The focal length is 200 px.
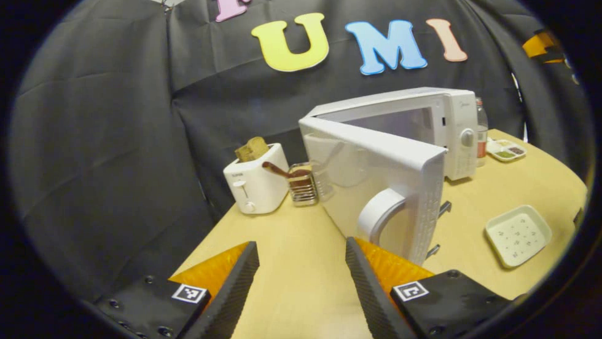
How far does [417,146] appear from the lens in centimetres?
13.7

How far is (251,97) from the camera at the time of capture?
79.3cm

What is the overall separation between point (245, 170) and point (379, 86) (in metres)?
0.692

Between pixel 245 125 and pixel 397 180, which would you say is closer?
pixel 397 180

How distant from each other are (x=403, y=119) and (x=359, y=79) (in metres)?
0.402

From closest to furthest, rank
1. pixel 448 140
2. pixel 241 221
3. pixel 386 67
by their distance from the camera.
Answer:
pixel 448 140, pixel 241 221, pixel 386 67

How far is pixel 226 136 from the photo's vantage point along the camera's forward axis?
0.862 m

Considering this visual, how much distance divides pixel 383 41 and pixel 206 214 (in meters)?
1.298

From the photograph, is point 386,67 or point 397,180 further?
point 386,67

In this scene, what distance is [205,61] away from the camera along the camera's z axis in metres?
0.735

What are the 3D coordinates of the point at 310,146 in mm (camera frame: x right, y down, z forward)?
(20, -54, 400)

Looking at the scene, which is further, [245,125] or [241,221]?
[245,125]

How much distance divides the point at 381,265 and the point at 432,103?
43.5 centimetres

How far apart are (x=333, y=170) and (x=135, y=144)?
797 millimetres

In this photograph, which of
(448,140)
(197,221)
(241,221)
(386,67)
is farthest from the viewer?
(197,221)

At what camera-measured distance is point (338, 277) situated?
0.307 metres

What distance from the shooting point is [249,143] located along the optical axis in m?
0.592

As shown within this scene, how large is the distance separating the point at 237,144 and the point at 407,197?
2.767 feet

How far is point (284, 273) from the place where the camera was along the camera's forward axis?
1.133 feet

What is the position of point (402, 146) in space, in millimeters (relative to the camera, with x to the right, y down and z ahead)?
(84, -20, 146)

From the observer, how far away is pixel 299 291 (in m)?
0.294

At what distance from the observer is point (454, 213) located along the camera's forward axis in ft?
1.119

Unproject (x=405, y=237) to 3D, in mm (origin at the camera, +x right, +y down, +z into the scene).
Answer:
(95, 73, 152)
